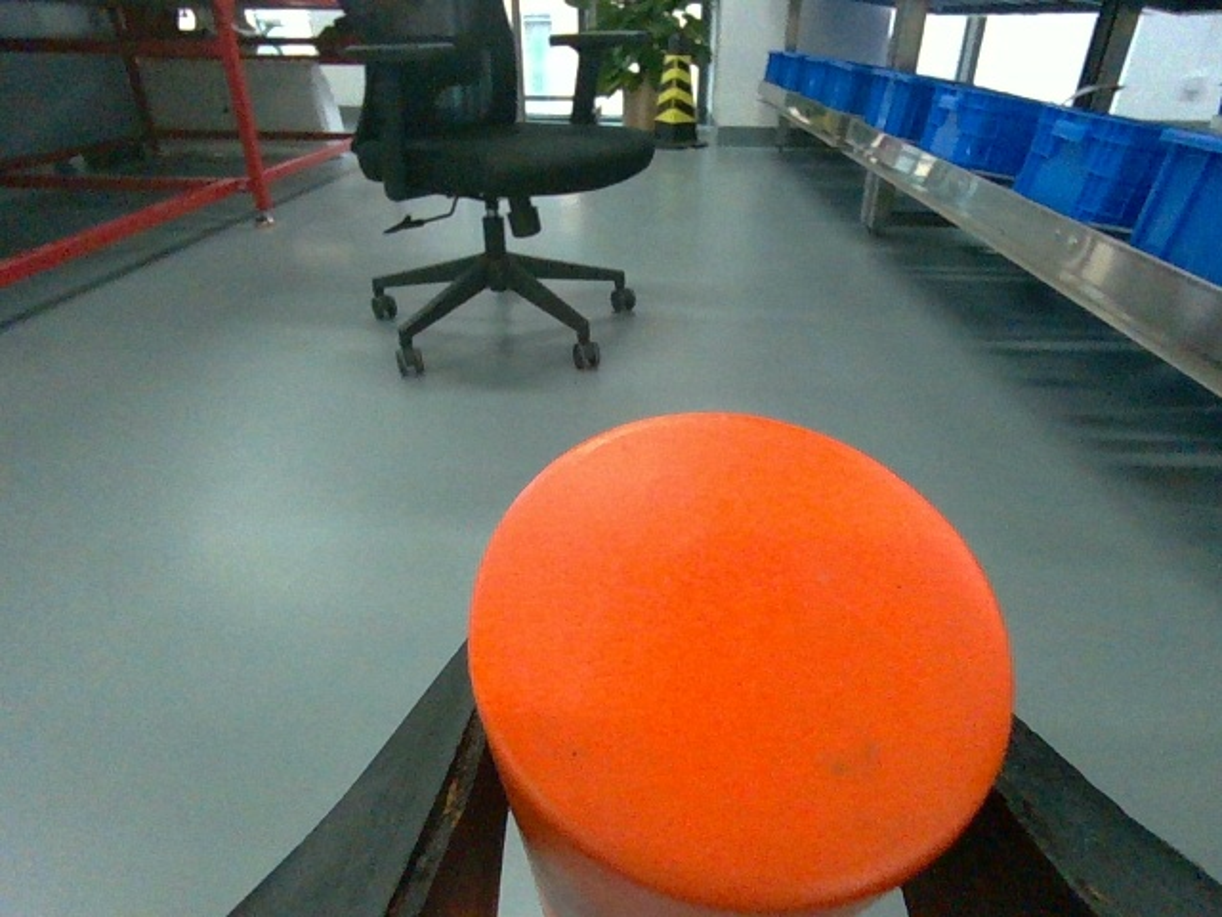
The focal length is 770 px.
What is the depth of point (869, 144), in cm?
213.8
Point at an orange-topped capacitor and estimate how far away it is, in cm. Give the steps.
Location: (741, 650)
Edge pixels: (470, 664), (1012, 664)
Apparent size = 1012 - 470 = 542 px
True size ~ 4.5 cm
Depth = focal length * true size / apparent size = 770 * 4.5 / 542 = 6.4 cm
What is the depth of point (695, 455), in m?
0.070
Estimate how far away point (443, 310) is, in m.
1.632
